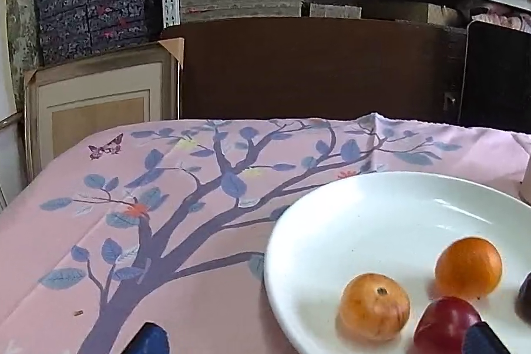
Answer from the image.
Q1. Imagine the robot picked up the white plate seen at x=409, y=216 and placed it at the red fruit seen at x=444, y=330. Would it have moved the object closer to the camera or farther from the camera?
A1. closer

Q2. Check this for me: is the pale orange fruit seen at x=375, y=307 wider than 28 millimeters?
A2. yes

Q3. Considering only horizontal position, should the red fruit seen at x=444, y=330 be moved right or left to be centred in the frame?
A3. left

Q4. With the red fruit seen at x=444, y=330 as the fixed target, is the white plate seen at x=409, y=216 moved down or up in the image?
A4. down

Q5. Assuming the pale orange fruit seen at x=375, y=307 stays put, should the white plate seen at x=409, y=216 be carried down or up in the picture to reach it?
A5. down

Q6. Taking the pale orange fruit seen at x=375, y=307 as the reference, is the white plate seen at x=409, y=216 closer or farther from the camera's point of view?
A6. farther

